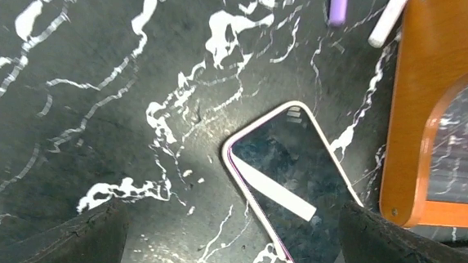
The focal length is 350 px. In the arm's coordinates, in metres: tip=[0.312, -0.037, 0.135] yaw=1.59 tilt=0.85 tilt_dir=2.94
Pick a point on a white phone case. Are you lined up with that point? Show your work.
White phone case: pixel (290, 104)
Where the gripper would land if lowered vertically: (195, 182)
Error right in the image ~ 0.069 m
Error up in the image ~ 0.058 m
Image right, in the arm's axes = (cos(yaw), sin(yaw)) = (cos(1.59), sin(1.59)) = (-0.019, 1.000)
Image up, in the arm's axes = (-sin(yaw), cos(yaw)) = (-1.000, -0.019)
Move = error right * image right + error up * image up = 0.069 * (-0.019, 1.000) + 0.058 * (-1.000, -0.019) = (-0.059, 0.068) m
Target = tip + move = (0.312, -0.037) + (-0.059, 0.068) = (0.253, 0.031) m
Length of the move = sqrt((-0.059)**2 + 0.068**2) = 0.090 m
Lined up (within 0.02 m)? 0.090 >= 0.02, so no
